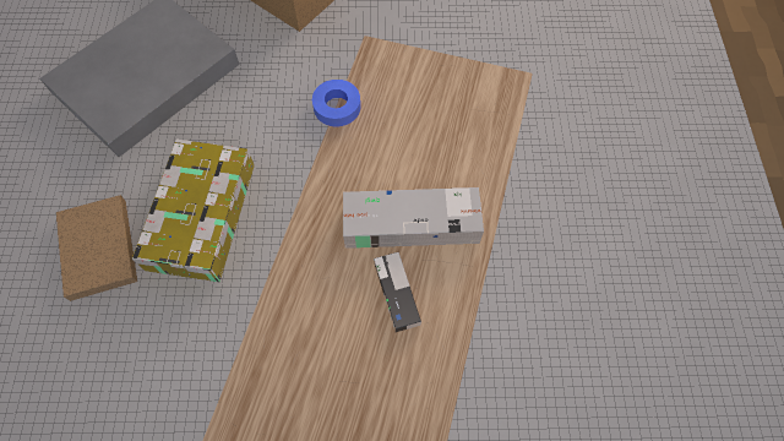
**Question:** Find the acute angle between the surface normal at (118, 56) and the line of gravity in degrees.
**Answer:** Approximately 0 deg

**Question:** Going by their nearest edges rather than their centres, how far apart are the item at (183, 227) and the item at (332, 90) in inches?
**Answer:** Approximately 4.3 inches

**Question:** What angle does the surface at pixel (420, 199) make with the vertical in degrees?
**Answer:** Approximately 90 deg

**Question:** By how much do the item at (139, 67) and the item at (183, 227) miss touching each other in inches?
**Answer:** Approximately 2.5 inches

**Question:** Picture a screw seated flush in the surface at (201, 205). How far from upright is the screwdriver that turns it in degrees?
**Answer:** Approximately 0 deg

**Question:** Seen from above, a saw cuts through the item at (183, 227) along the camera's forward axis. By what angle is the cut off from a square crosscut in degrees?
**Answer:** Approximately 81 deg

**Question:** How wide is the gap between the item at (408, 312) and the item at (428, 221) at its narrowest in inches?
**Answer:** Approximately 0.5 inches

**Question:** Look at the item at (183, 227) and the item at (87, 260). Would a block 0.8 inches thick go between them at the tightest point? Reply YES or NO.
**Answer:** NO

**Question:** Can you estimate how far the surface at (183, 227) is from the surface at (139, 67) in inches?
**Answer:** Approximately 10.4 inches

